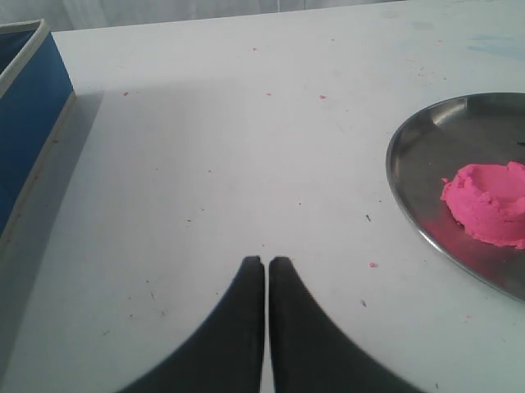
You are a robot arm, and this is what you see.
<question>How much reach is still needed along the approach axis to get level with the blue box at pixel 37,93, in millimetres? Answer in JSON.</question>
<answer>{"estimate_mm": 312}</answer>
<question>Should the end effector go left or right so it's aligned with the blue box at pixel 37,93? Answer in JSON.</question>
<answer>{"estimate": "left"}</answer>
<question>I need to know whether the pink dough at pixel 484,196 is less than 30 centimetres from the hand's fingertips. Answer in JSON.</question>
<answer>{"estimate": true}</answer>
